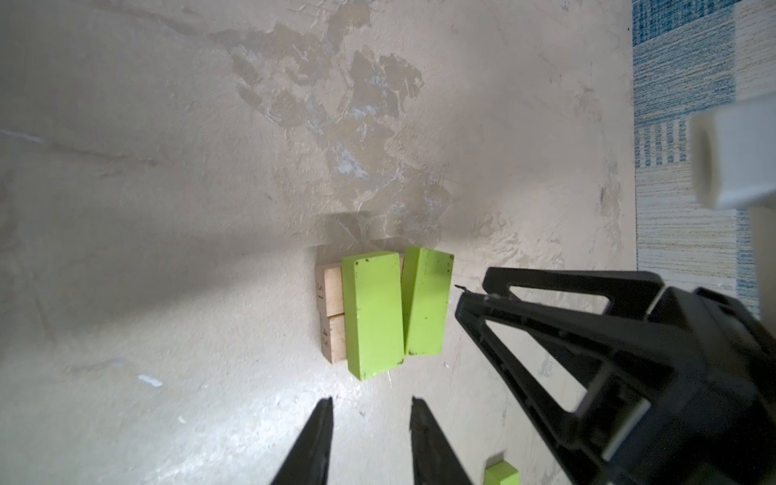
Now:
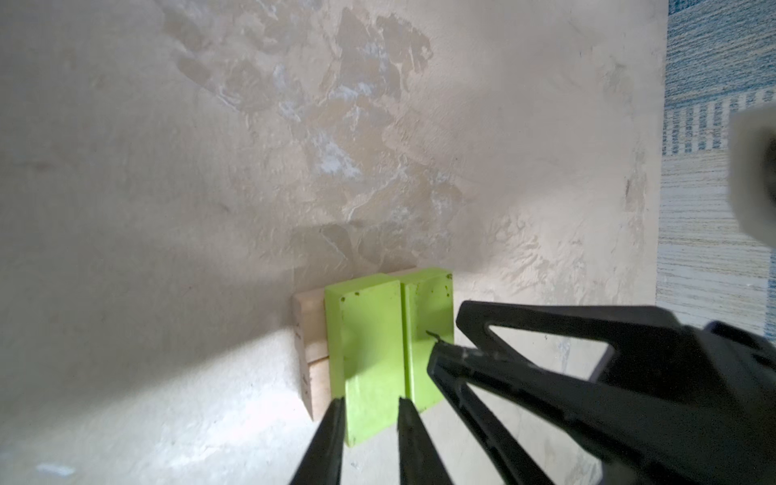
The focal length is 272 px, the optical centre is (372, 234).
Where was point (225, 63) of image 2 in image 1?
[271, 92]
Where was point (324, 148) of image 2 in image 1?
[340, 155]
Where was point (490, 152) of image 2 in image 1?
[473, 161]
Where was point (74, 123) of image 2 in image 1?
[174, 134]
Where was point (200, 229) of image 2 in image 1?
[251, 212]
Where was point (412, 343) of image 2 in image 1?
[411, 305]
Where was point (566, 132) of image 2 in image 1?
[541, 145]
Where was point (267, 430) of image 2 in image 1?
[295, 373]
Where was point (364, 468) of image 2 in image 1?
[370, 417]
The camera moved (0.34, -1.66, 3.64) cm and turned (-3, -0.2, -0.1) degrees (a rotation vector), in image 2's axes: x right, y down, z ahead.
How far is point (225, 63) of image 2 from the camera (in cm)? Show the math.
Same point in image 1: (271, 92)
Lens distortion: small, but non-square pixels can throw off triangulation
Depth: about 10.4 cm
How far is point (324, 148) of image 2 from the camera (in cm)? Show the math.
Same point in image 1: (340, 155)
Lens distortion: small
Corrected for the turn = (340, 155) rotated by (3, 0.2, 0.1) degrees = (341, 139)
Disparity in x = 341 - 324 = 17 px
Pixels from centre = 341 - 372 = -31 px
Depth = (focal length * move right - pixels from centre * move ahead) / disparity = (272 * 0.34 - (-31) * 3.64) / 17 = (92.48 - (-112.84)) / 17 = 205.32 / 17 = 12.1 cm
